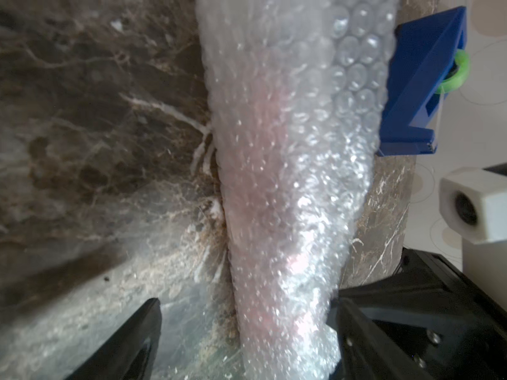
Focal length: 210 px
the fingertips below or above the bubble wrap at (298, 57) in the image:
below
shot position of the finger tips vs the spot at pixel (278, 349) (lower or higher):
higher
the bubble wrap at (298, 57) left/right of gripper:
right
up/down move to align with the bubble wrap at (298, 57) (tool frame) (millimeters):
up by 94
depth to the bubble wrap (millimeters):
84
